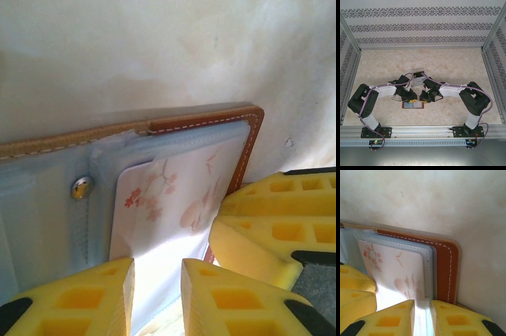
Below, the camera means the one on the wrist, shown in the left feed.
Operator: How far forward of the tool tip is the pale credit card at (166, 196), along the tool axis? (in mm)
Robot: 9
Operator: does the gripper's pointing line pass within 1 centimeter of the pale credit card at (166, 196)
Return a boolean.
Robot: false
